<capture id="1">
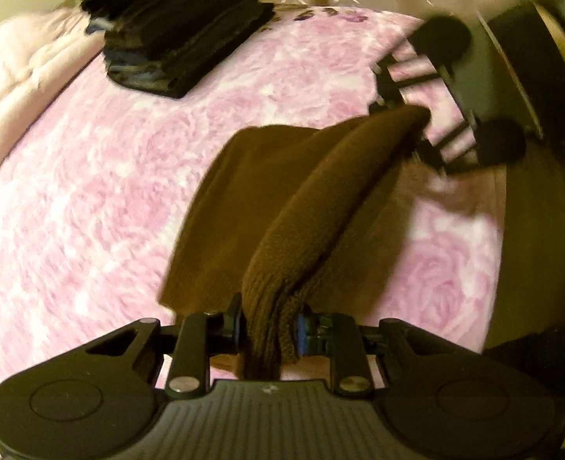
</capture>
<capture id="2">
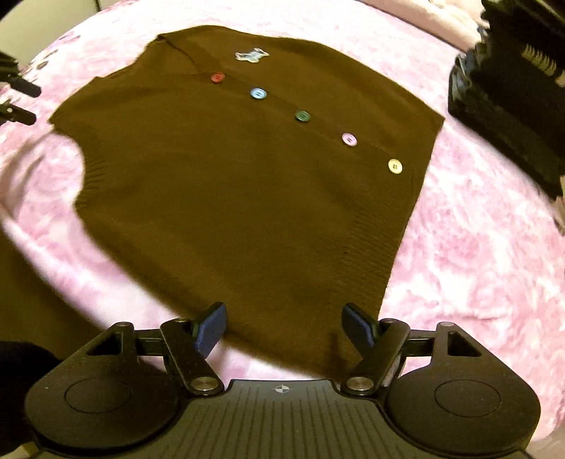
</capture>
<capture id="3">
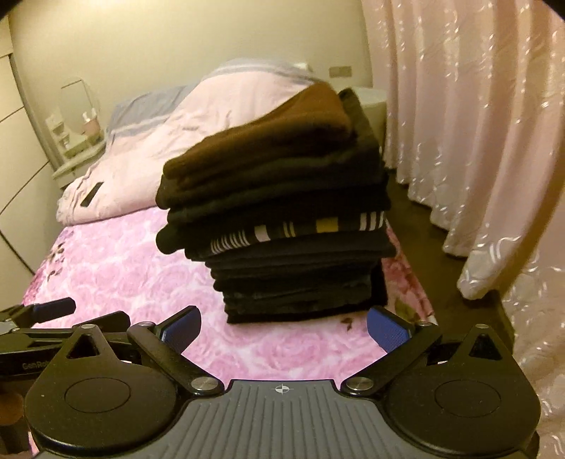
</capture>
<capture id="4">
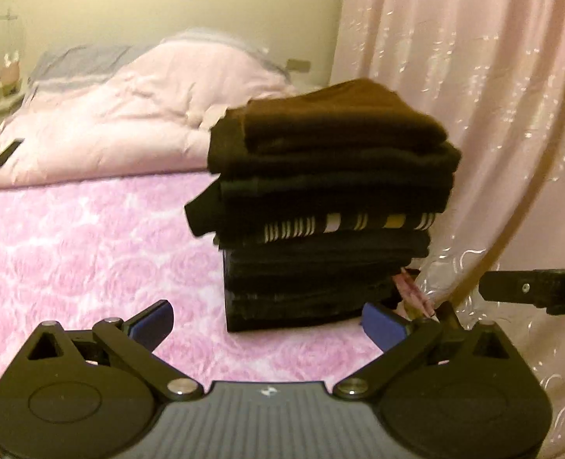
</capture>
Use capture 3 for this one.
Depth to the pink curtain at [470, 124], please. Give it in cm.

It's about 75.6 centimeters away.

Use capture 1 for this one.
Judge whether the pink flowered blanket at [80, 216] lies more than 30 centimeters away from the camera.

Yes

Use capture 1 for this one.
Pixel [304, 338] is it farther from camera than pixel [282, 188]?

No

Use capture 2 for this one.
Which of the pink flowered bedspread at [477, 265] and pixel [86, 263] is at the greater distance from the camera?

the pink flowered bedspread at [477, 265]

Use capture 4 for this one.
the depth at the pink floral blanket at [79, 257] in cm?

Approximately 53.3 centimeters.

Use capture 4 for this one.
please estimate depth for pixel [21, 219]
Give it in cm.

Approximately 57.1 centimeters.

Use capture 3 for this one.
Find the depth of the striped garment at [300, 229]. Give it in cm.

The camera is 37.0 centimeters from the striped garment at [300, 229].

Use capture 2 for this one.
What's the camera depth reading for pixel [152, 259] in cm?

Its depth is about 21.0 centimeters.

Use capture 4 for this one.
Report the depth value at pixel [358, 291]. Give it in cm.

49.7 centimeters or so.

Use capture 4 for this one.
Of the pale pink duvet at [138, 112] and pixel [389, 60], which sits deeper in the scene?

Pixel [389, 60], by depth.

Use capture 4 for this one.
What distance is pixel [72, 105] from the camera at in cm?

Its depth is about 85.3 centimeters.

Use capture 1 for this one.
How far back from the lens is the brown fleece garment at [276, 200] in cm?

Looks like 27.0 centimeters.

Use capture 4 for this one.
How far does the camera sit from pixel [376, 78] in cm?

About 136.6 centimeters.

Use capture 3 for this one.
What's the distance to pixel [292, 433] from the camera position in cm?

It's roughly 4.3 centimeters from the lens.

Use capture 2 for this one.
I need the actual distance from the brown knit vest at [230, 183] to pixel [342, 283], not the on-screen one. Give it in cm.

Straight line: 14.0 centimeters.

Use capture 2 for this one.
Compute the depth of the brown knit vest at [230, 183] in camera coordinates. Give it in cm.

It's about 24.4 centimeters away.

